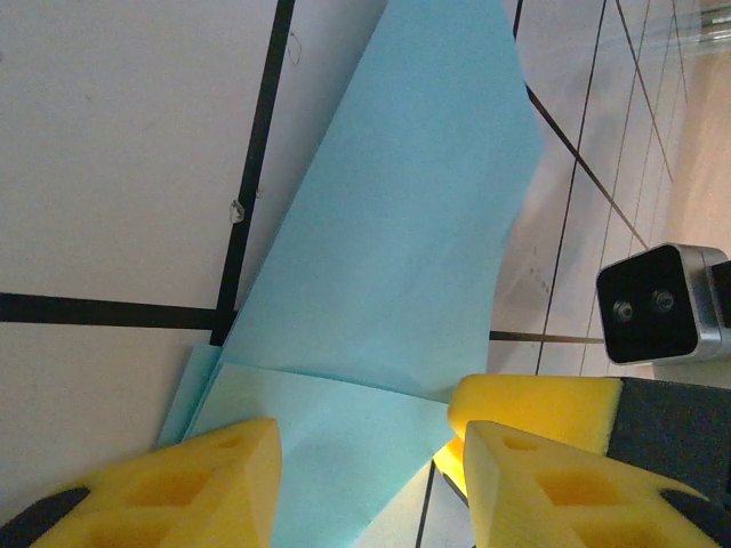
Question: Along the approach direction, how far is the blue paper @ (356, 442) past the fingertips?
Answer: 18 mm.

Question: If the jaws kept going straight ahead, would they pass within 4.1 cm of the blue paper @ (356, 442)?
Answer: Yep.

